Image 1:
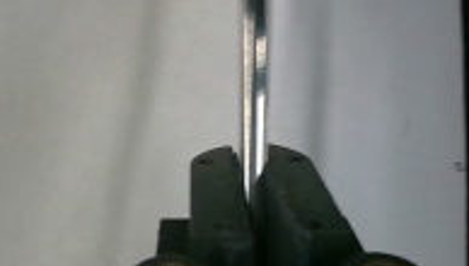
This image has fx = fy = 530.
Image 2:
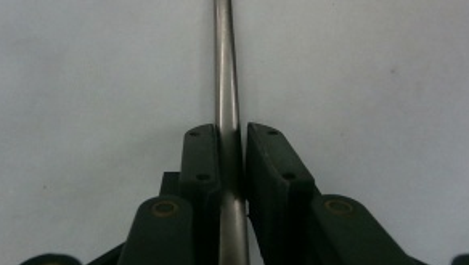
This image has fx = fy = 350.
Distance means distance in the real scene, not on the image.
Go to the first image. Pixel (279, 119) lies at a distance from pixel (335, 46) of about 3.3 cm.
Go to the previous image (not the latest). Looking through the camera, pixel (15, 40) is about 18.1 cm away.
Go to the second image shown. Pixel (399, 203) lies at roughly 11.8 cm from the camera.
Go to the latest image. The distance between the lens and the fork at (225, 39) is 10.7 cm.
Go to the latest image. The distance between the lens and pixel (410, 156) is 11.7 cm.
